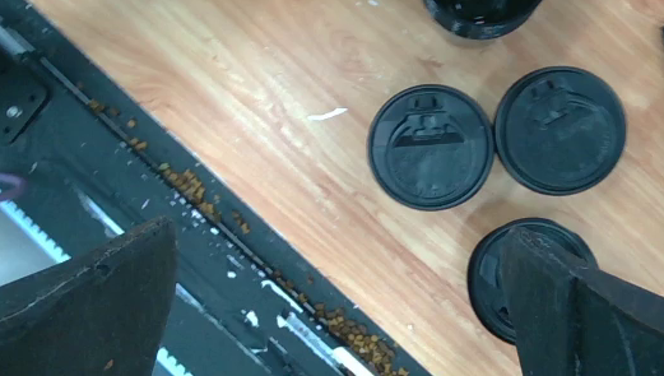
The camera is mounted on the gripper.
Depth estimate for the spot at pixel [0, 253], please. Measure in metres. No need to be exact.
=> 0.55 metres.
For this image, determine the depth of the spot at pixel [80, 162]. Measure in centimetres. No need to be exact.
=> Around 53 centimetres.
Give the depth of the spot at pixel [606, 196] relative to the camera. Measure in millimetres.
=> About 455 millimetres.
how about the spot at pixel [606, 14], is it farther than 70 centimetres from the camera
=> no
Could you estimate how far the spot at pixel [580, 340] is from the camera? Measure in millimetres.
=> Looks like 92 millimetres.
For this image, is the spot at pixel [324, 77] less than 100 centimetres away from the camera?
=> yes
